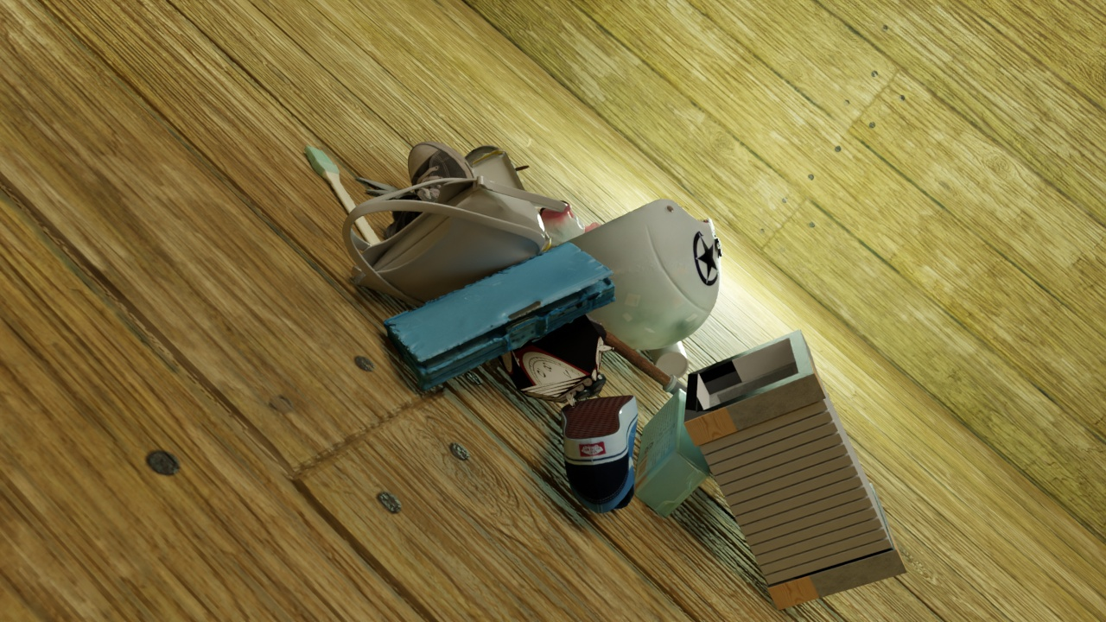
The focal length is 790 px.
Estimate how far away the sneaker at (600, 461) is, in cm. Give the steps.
Edge pixels: (600, 397), (600, 512)
Physical size across the line of sight: about 12.4 cm
Size in pixels = 512 - 397 = 115 px
Depth = focal length * physical size / size in pixels = 790 * 12.4 / 115 = 85.2 cm
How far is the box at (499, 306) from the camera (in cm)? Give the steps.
Edge pixels: (401, 357), (603, 264)
Physical size across the line of sight: about 22.8 cm
Size in pixels = sqrt((603 - 401)^2 + (357 - 264)^2) = 222 px
Depth = focal length * physical size / size in pixels = 790 * 22.8 / 222 = 81.1 cm
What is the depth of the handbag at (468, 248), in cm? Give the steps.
Edge pixels: (355, 275), (567, 204)
Physical size across the line of sight: about 23.2 cm
Size in pixels = sqrt((567 - 355)^2 + (275 - 204)^2) = 224 px
Depth = focal length * physical size / size in pixels = 790 * 23.2 / 224 = 81.8 cm
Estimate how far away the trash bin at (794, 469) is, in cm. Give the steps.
Edge pixels: (732, 356), (841, 591)
Physical size across the line of sight: about 29.5 cm
Size in pixels = sqrt((841 - 732)^2 + (591 - 356)^2) = 259 px
Depth = focal length * physical size / size in pixels = 790 * 29.5 / 259 = 90.0 cm
